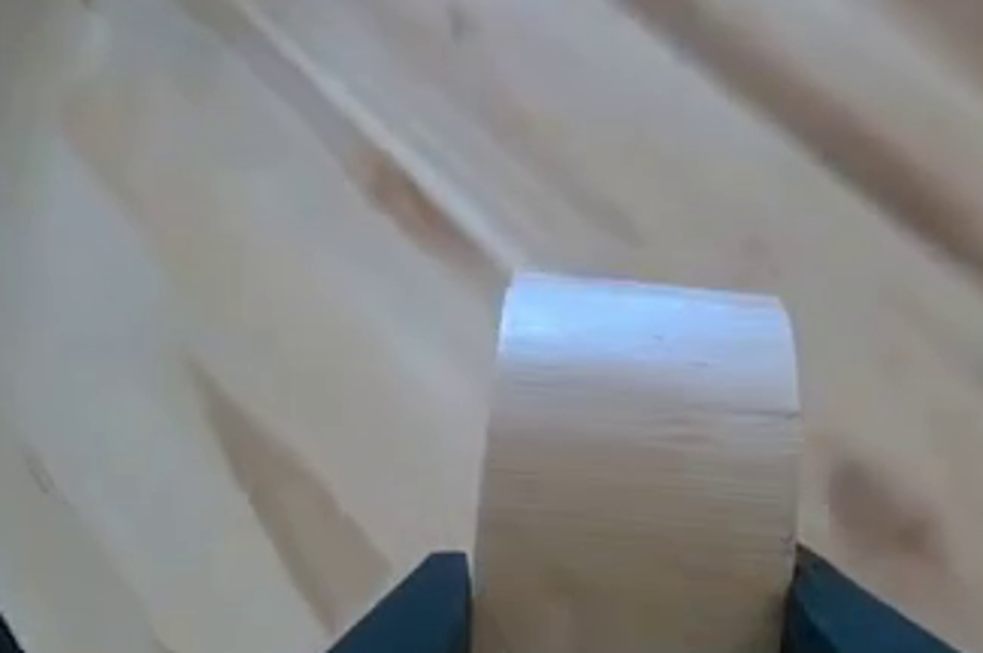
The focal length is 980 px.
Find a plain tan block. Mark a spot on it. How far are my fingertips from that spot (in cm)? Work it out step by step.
Where the fingertips would meet: pixel (604, 591), depth ≈ 10.9 cm
Plain tan block: pixel (639, 524), depth ≈ 9.4 cm
Ahead = object depth - fingertip depth = 9.4 - 10.9 = -1.5 cm
Right of the fingertips ≈ 0.2 cm
Down from the fingertips ≈ -0.9 cm
Distance = √(ahead² + right² + down²) = √((-1.5)² + 0.2² + (-0.9)²) = 1.8 cm
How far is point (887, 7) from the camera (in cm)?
28.6
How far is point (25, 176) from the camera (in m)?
0.40
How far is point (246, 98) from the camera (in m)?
0.37
